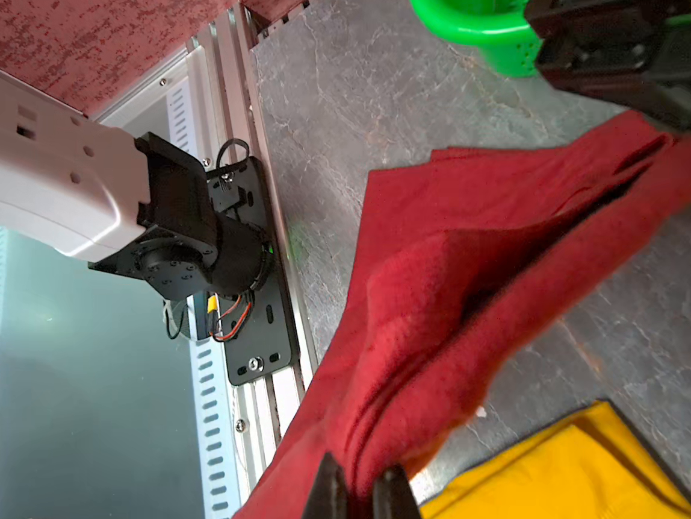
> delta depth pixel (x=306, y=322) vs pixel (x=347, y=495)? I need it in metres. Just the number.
0.267
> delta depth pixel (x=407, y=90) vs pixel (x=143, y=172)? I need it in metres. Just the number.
0.102
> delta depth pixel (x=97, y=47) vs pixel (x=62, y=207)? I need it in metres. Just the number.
0.299
